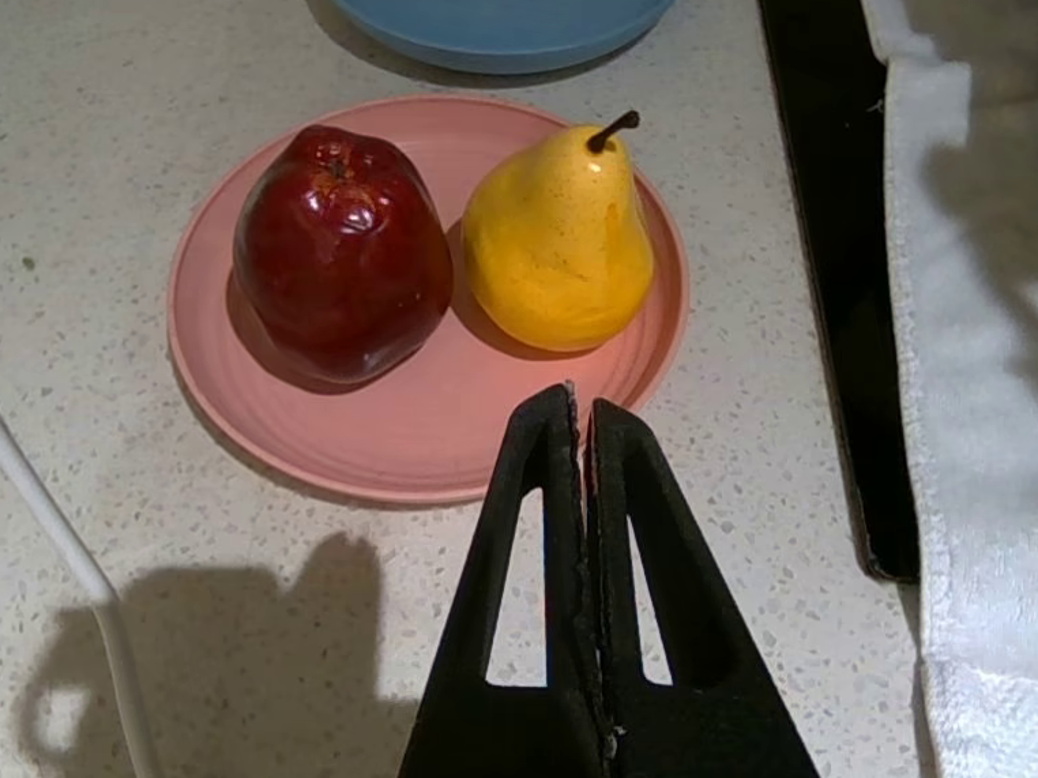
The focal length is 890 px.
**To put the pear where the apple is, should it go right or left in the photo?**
left

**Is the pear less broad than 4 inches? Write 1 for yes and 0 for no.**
1

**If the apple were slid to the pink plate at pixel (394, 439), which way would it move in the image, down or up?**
down

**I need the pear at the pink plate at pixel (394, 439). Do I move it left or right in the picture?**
left

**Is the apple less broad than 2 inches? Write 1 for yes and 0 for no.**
0

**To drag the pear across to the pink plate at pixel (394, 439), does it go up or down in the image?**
down

